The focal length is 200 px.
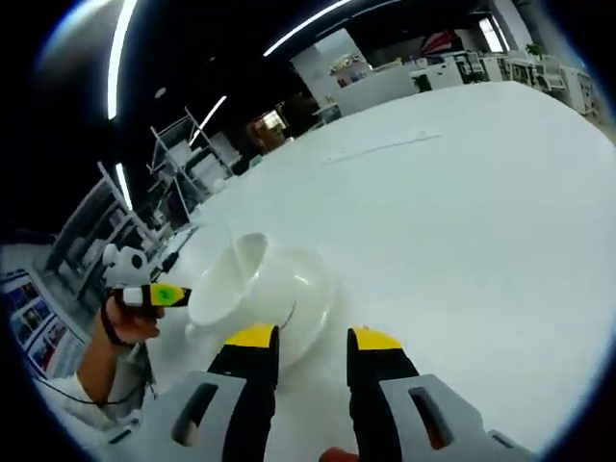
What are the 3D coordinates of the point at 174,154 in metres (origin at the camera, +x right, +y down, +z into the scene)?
(-1.939, -1.101, 2.219)

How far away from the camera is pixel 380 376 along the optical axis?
6.0cm

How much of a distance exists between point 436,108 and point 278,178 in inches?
20.04

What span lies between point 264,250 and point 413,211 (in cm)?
15.7

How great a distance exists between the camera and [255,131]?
4986mm

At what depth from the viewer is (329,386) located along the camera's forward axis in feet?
0.379

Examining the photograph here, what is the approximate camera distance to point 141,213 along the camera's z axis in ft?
14.925

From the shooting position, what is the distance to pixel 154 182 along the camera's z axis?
442.3cm

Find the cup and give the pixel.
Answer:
(239, 285)

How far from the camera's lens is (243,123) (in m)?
4.793

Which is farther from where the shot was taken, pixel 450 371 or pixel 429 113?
pixel 429 113

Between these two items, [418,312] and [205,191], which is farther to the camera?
[205,191]

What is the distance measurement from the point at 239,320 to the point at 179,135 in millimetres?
3394

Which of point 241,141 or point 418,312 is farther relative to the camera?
point 241,141

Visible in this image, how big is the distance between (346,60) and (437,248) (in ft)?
13.442

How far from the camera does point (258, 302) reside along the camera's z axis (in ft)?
0.412

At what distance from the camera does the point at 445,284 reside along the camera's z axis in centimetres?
12.6

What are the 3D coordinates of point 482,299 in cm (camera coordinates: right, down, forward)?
(11.7, 4.6, 9.8)
